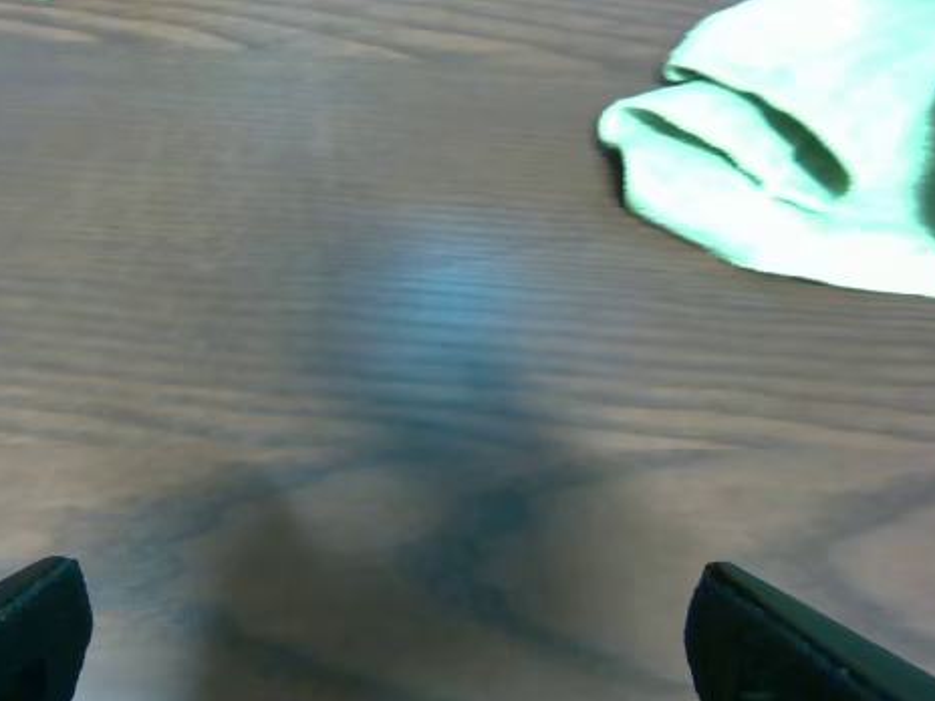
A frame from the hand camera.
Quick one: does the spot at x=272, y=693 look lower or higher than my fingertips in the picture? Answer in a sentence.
The spot at x=272, y=693 is lower in the picture.
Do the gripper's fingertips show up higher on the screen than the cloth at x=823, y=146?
No.
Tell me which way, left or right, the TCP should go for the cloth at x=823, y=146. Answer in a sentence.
The side of the gripper that the cloth at x=823, y=146 is on is the right.
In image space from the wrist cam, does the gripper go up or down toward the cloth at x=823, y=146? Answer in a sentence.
For pointing at the cloth at x=823, y=146, the required shift in the wrist image is up.
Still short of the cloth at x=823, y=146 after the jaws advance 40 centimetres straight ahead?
no
